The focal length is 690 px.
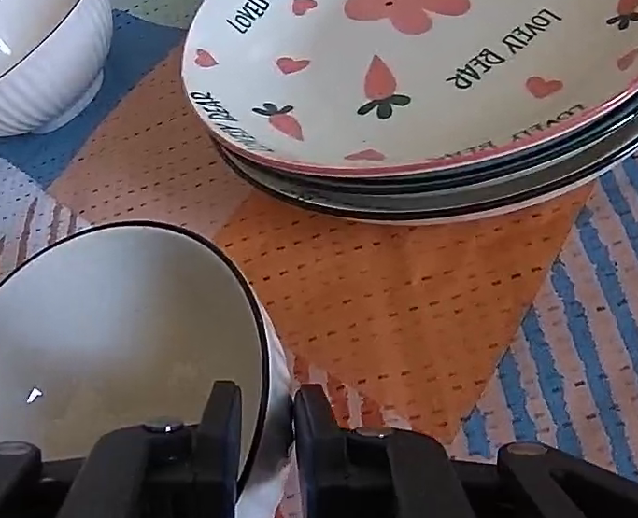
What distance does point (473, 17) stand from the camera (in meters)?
0.253

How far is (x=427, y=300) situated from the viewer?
21.8 centimetres

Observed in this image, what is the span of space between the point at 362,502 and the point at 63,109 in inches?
12.33

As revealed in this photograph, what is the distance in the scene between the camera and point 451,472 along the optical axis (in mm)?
85

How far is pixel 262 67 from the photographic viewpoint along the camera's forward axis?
272 millimetres

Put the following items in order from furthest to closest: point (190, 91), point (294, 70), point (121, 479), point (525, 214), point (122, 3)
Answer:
1. point (122, 3)
2. point (294, 70)
3. point (190, 91)
4. point (525, 214)
5. point (121, 479)

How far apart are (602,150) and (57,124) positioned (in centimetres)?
29.3

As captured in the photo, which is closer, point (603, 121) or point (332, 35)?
point (603, 121)

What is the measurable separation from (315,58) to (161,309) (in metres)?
0.142

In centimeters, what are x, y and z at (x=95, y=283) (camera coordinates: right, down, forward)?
(-6.0, 0.7, 17.9)

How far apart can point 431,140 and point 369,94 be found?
3.9 centimetres

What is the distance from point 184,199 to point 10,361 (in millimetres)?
126

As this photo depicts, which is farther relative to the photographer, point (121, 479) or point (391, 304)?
point (391, 304)

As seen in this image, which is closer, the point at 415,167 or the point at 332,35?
the point at 415,167

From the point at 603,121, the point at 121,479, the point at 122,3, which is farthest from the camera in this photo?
the point at 122,3

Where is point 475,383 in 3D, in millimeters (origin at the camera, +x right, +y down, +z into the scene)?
(46, 36, 196)

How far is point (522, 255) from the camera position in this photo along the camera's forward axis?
214 mm

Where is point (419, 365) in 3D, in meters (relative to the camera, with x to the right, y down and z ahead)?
(0.031, 0.032, 0.206)

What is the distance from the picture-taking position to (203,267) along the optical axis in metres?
0.162

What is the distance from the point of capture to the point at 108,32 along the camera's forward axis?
0.344 meters

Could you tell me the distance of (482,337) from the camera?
204mm

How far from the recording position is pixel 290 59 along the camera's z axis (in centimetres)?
27.6

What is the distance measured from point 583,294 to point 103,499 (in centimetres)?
16.3
